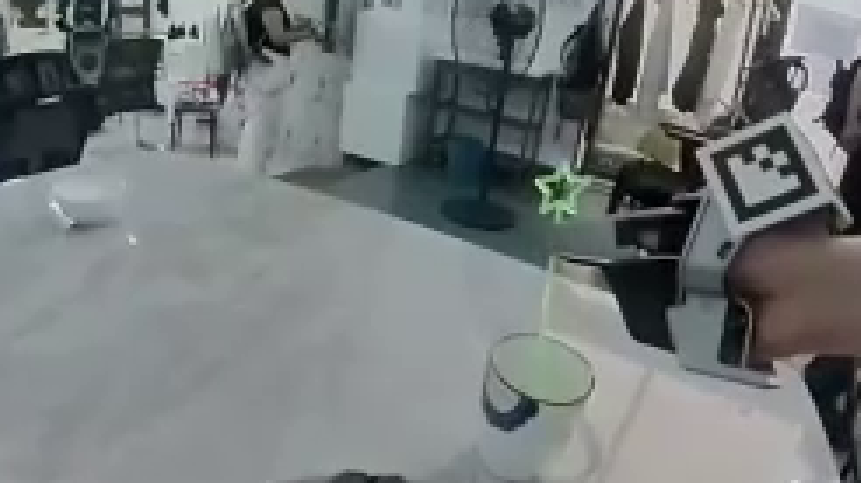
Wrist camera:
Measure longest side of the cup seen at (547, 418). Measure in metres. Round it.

Best guess, 0.11 metres.

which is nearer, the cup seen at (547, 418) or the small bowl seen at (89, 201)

The cup is in front.

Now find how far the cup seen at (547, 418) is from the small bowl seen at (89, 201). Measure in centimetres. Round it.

About 63 centimetres, straight-line.

